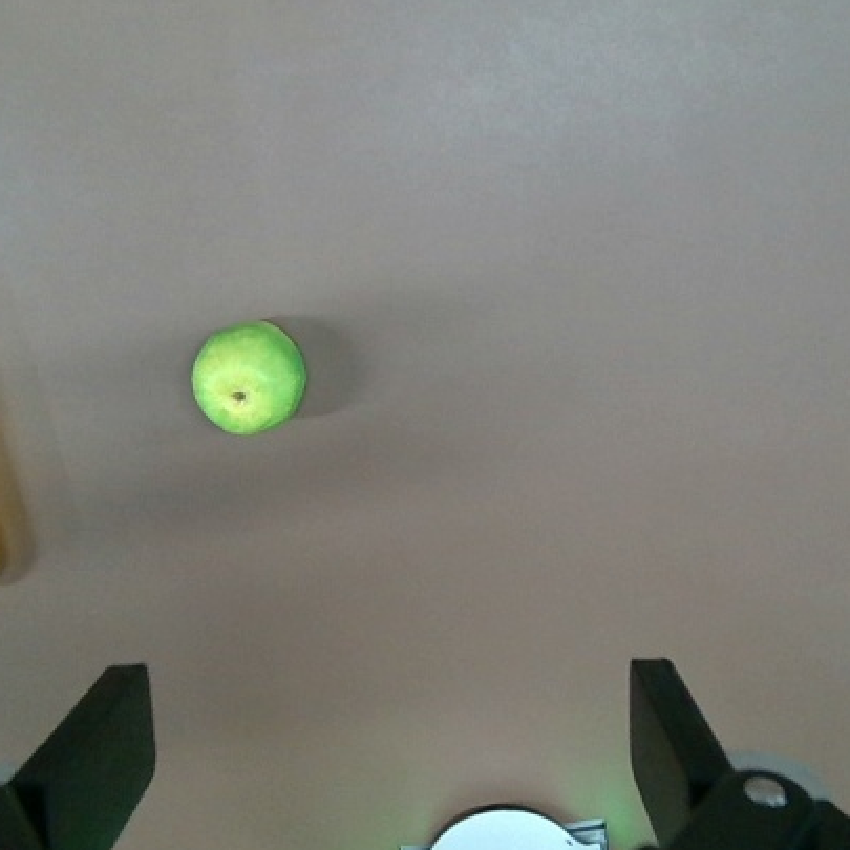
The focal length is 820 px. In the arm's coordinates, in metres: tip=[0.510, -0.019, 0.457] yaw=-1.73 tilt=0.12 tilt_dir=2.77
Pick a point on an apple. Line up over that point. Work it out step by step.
Apple: pixel (246, 366)
Spot straight below the gripper: (439, 319)
Offset right in the picture ≈ -0.130 m
Offset up in the picture ≈ -0.019 m
Picture right, in the arm's axes = (cos(yaw), sin(yaw)) = (cos(-1.73), sin(-1.73)) = (-0.159, -0.987)
Picture up, in the arm's axes = (-sin(yaw), cos(yaw)) = (0.987, -0.159)
Move = offset right * picture right + offset up * picture up = -0.130 * (-0.159, -0.987) + (-0.019) * (0.987, -0.159) = (0.002, 0.131) m
Goal = tip + move = (0.510, -0.019) + (0.002, 0.131) = (0.512, 0.112) m
Length of the move = sqrt(0.002^2 + 0.131^2) = 0.131 m
Already lined up (within 0.02 m)? 0.131 >= 0.02, so no
